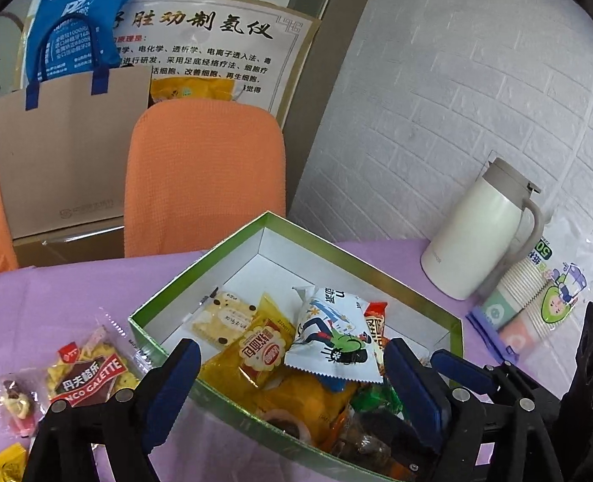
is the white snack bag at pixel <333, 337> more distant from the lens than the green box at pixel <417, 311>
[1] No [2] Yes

[1]

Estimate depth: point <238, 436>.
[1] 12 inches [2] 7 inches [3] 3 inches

[2]

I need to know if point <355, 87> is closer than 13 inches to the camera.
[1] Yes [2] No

[2]

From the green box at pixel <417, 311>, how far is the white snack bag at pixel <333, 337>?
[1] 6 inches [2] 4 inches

[1]

